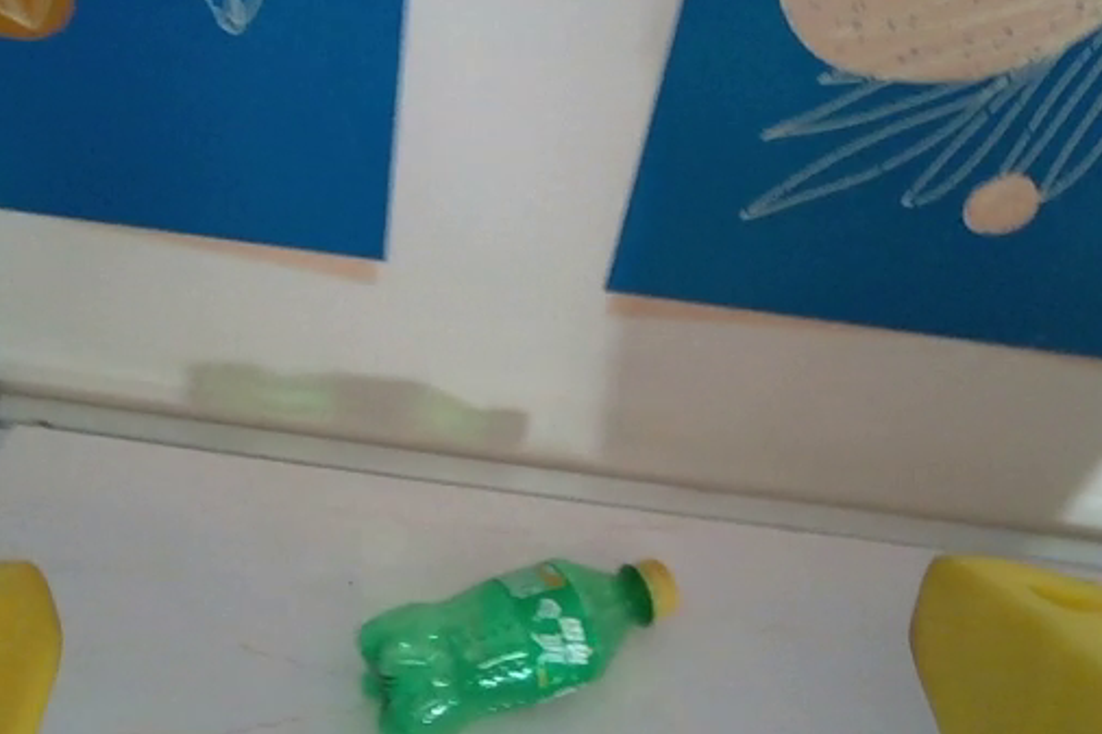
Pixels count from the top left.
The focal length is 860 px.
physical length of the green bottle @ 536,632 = 16.0 centimeters.
